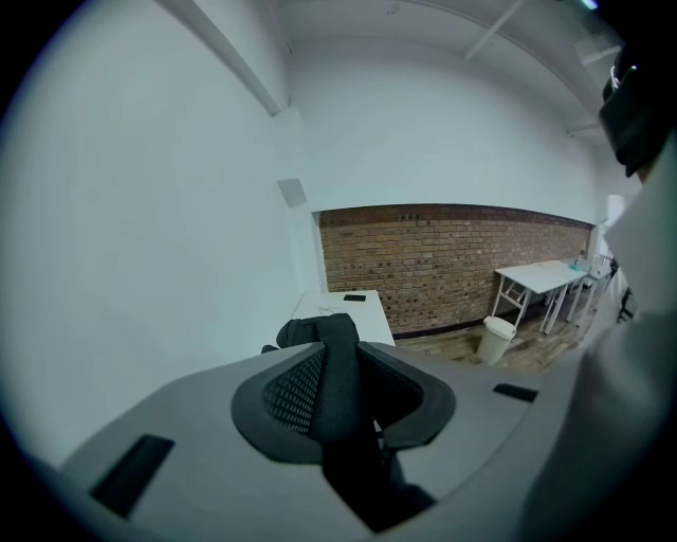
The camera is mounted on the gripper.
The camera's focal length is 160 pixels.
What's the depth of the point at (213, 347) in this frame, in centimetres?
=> I'd say 38.7 centimetres.
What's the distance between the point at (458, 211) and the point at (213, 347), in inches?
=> Around 74.3 inches.
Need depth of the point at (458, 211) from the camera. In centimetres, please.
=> About 123.2 centimetres from the camera.
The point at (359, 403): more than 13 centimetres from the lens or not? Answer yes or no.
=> No.
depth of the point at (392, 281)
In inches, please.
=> It's about 57.9 inches away.
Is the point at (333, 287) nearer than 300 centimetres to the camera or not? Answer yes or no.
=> Yes.
